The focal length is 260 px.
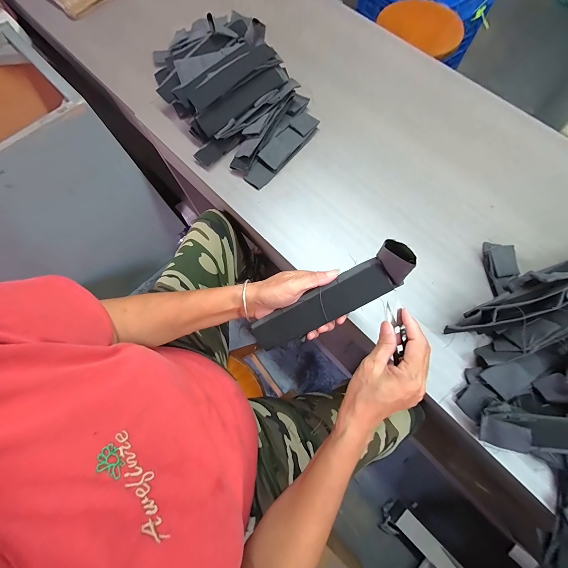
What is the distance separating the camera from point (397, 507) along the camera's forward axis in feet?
2.841

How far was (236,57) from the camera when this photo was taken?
0.514 metres

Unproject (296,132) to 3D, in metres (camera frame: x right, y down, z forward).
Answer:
(0.026, -0.316, 0.544)

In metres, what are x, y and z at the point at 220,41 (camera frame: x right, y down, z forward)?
(-0.128, -0.492, 0.532)

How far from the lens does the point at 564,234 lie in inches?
18.25

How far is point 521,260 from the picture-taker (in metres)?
0.451

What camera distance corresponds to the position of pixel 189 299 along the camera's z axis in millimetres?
345

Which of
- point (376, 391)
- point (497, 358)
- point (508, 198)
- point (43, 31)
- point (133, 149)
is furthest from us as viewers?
point (133, 149)

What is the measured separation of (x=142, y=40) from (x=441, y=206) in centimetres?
98.3

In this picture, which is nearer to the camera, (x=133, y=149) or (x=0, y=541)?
(x=0, y=541)

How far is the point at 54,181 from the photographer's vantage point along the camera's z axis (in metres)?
0.670

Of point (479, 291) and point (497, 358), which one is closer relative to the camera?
point (497, 358)

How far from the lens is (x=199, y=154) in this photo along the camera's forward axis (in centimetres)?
54.0

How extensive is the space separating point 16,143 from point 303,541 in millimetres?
910

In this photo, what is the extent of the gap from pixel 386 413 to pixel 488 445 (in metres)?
0.236

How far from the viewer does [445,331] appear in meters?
0.434

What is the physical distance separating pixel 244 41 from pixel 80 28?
555mm

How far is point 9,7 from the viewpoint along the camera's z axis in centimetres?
76.6

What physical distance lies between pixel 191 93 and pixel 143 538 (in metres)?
0.641

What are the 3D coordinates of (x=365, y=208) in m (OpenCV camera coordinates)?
(0.159, -0.148, 0.511)

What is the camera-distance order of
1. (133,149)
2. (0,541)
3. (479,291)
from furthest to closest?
1. (133,149)
2. (479,291)
3. (0,541)

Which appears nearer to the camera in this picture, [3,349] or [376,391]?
[3,349]

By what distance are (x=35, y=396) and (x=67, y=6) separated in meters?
1.039
